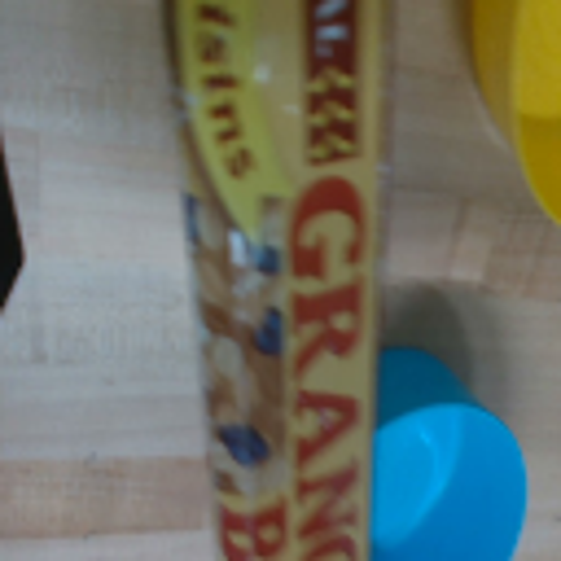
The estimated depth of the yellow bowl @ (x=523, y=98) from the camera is 0.24 m.
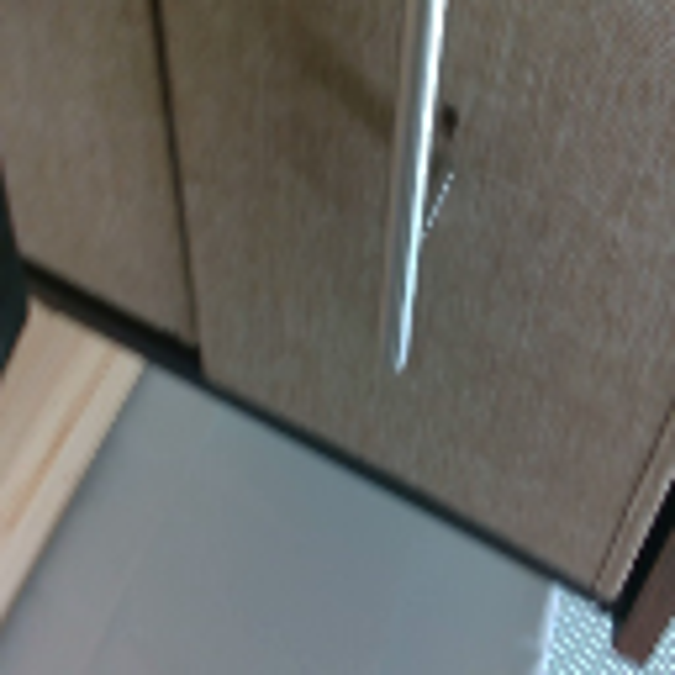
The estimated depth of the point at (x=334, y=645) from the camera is 0.60 m.
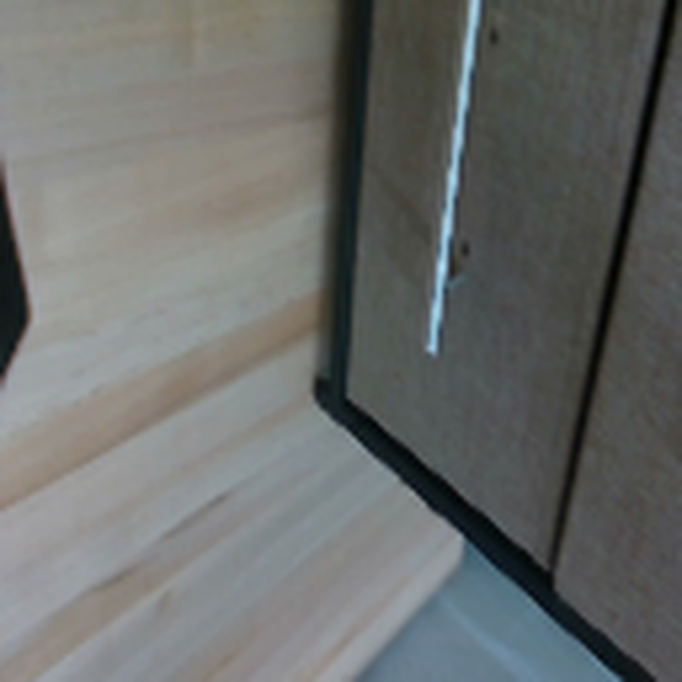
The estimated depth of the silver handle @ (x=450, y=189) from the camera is 0.44 m.
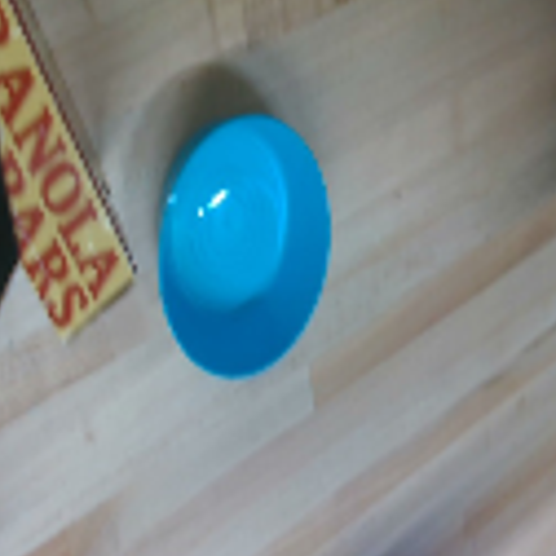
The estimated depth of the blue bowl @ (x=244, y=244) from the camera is 0.38 m.
